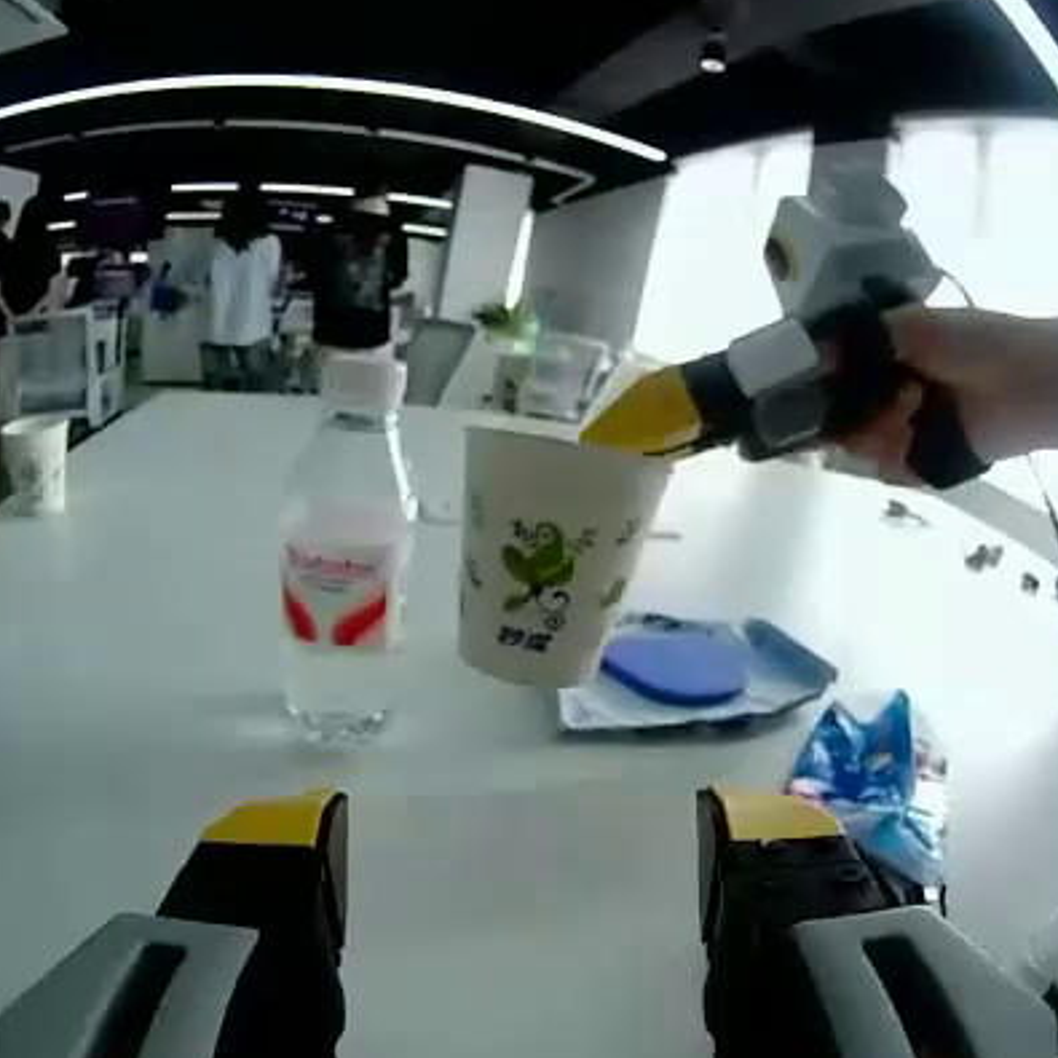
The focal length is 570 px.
What is the distance between the blue packet at pixel column 874, row 764 and the table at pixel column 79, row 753, measured point to point? Give it in millimeters. Leave out the unit. 433
Do you know how wide the white paper cup at pixel column 553, row 553 is? Give it in millimeters. Leave out the unit. 59
I need the actual distance from the white paper cup at pixel column 553, row 553 to the small paper cup at pixel column 36, row 462, not the on-screen one. Give it in millimeters. Leave out the unit. 487
